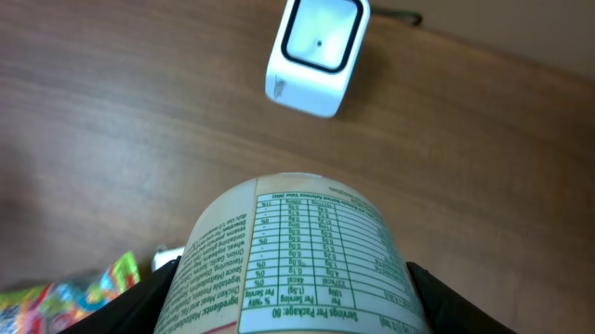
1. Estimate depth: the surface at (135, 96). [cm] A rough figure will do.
Maybe 37 cm.
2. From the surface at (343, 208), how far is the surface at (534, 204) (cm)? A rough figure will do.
Around 40 cm, point to point.
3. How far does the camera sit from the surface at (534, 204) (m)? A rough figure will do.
It's about 0.37 m away.
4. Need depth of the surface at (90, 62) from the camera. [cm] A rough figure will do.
Close to 37 cm.
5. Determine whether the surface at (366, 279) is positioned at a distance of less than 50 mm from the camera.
No.
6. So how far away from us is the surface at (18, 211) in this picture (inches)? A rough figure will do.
13 in, roughly.
